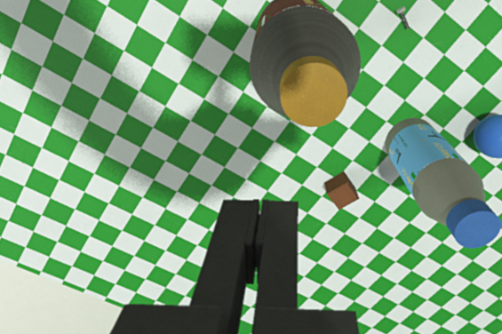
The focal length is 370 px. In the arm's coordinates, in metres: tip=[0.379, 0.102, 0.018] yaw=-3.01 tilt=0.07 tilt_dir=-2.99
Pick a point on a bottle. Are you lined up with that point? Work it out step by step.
Bottle: at (309, 75)
Going straight down, the gripper lands at: (266, 100)
Offset right in the picture ≈ 0.020 m
Offset up in the picture ≈ 0.026 m
Picture right, in the arm's axes = (cos(yaw), sin(yaw)) = (cos(-3.01), sin(-3.01)) = (-0.991, -0.131)
Picture up, in the arm's axes = (-sin(yaw), cos(yaw)) = (0.131, -0.991)
Move = offset right × picture right + offset up × picture up = 0.020 × (-0.991, -0.131) + 0.026 × (0.131, -0.991) = (-0.016, -0.028) m
Target = tip + move = (0.379, 0.102) + (-0.016, -0.028) = (0.363, 0.074) m
Length of the move = √((-0.016)² + (-0.028)²) = 0.032 m
Lined up (within 0.02 m)? 0.032 ≥ 0.02, so no
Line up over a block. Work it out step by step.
Block: at (341, 190)
Going straight down, the gripper lands at: (266, 100)
Offset right in the picture ≈ 0.068 m
Offset up in the picture ≈ -0.123 m
Picture right, in the arm's axes = (cos(yaw), sin(yaw)) = (cos(-3.01), sin(-3.01)) = (-0.991, -0.131)
Picture up, in the arm's axes = (-sin(yaw), cos(yaw)) = (0.131, -0.991)
Move = offset right × picture right + offset up × picture up = 0.068 × (-0.991, -0.131) + (-0.123) × (0.131, -0.991) = (-0.084, 0.113) m
Target = tip + move = (0.379, 0.102) + (-0.084, 0.113) = (0.295, 0.215) m
Length of the move = √((-0.084)² + 0.113²) = 0.141 m
Lined up to begin with (within 0.02 m)? 0.141 ≥ 0.02, so no
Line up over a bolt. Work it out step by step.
Bolt: at (402, 15)
Going straight down, the gripper lands at: (266, 100)
Offset right in the picture ≈ 0.108 m
Offset up in the picture ≈ 0.032 m
Picture right, in the arm's axes = (cos(yaw), sin(yaw)) = (cos(-3.01), sin(-3.01)) = (-0.991, -0.131)
Picture up, in the arm's axes = (-sin(yaw), cos(yaw)) = (0.131, -0.991)
Move = offset right × picture right + offset up × picture up = 0.108 × (-0.991, -0.131) + 0.032 × (0.131, -0.991) = (-0.103, -0.046) m
Target = tip + move = (0.379, 0.102) + (-0.103, -0.046) = (0.276, 0.056) m
Length of the move = √((-0.103)² + (-0.046)²) = 0.113 m
Lined up to begin with (within 0.02 m)? 0.113 ≥ 0.02, so no
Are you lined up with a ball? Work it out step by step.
Ball: at (498, 136)
Going straight down, the gripper lands at: (266, 100)
Offset right in the picture ≈ 0.197 m
Offset up in the picture ≈ -0.061 m
Picture right, in the arm's axes = (cos(yaw), sin(yaw)) = (cos(-3.01), sin(-3.01)) = (-0.991, -0.131)
Picture up, in the arm's axes = (-sin(yaw), cos(yaw)) = (0.131, -0.991)
Move = offset right × picture right + offset up × picture up = 0.197 × (-0.991, -0.131) + (-0.061) × (0.131, -0.991) = (-0.203, 0.035) m
Target = tip + move = (0.379, 0.102) + (-0.203, 0.035) = (0.176, 0.137) m
Length of the move = √((-0.203)² + 0.035²) = 0.206 m
Lined up (within 0.02 m)? 0.206 ≥ 0.02, so no
